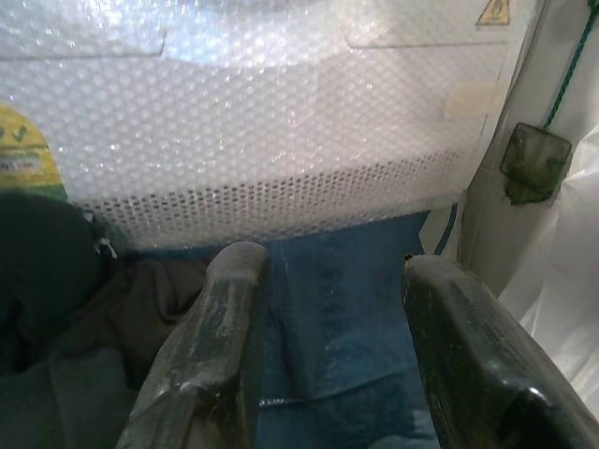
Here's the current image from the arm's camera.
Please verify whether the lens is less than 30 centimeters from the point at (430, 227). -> nope
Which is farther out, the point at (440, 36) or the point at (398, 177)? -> Probably the point at (398, 177).
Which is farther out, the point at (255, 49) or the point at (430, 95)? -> the point at (430, 95)
